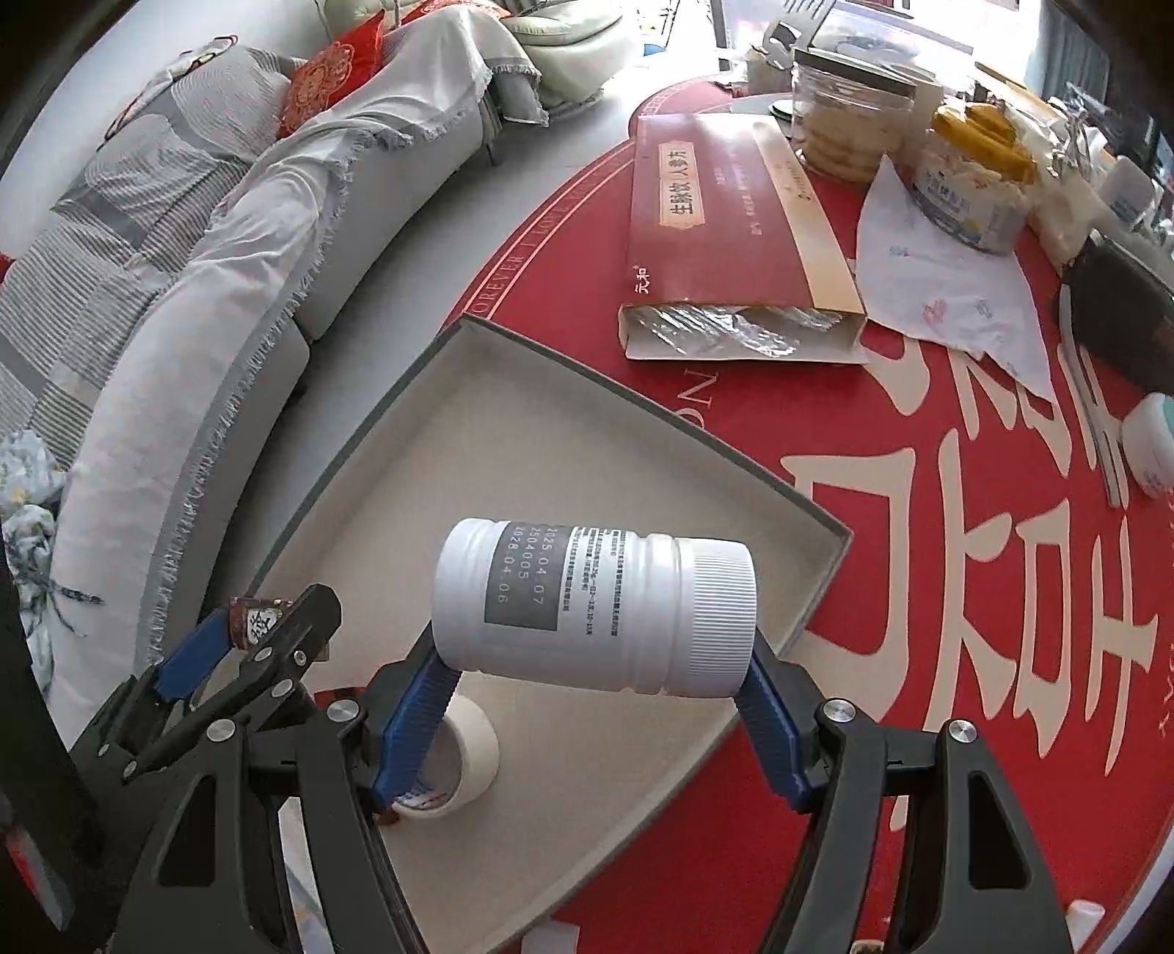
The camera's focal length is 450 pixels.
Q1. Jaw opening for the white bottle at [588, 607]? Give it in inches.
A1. 1.4 inches

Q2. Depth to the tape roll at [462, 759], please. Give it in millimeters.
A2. 138 millimeters

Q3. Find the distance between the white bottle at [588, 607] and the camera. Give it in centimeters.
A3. 8.9 centimeters

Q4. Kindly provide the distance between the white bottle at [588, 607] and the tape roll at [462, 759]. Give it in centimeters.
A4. 9.7 centimeters

